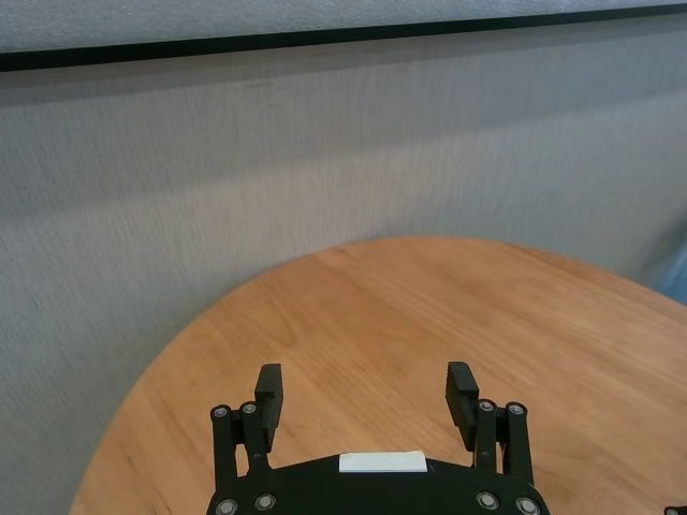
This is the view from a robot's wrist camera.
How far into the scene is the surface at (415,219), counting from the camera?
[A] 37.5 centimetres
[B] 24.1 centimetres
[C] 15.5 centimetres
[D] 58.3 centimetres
D
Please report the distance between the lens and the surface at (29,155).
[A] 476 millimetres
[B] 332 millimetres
B
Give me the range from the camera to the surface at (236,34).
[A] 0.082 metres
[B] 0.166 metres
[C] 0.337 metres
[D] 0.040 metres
C
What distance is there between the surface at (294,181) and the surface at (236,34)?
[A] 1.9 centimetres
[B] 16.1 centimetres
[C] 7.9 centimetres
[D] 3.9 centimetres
B
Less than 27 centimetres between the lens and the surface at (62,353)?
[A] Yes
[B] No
B
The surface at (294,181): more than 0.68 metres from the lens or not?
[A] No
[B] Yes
A
